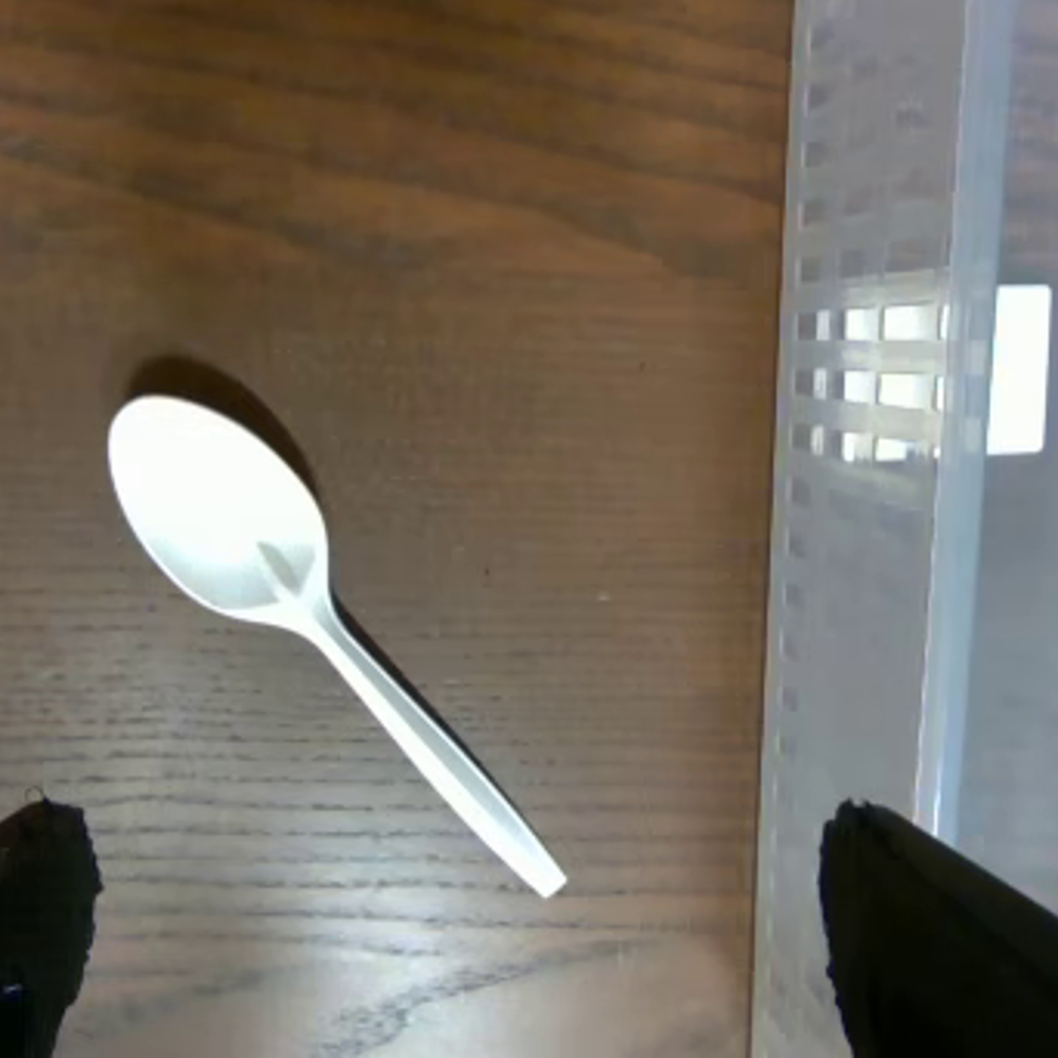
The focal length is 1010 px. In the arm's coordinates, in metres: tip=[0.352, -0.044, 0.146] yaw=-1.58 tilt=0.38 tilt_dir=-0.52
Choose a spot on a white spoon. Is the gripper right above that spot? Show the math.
White spoon: pixel (224, 511)
Spot straight below the gripper: (322, 568)
Error right in the picture ≈ -0.022 m
Error up in the picture ≈ 0.014 m
Picture right, in the arm's axes = (cos(yaw), sin(yaw)) = (cos(-1.58), sin(-1.58)) = (-0.009, -1.000)
Picture up, in the arm's axes = (-sin(yaw), cos(yaw)) = (1.000, -0.009)
Move = error right · picture right + error up · picture up = -0.022 · (-0.009, -1.000) + 0.014 · (1.000, -0.009) = (0.014, 0.022) m
Target = tip + move = (0.352, -0.044) + (0.014, 0.022) = (0.366, -0.022) m
Length of the move = √(0.014² + 0.022²) = 0.026 m
Lined up (within 0.02 m)? 0.026 ≥ 0.02, so no
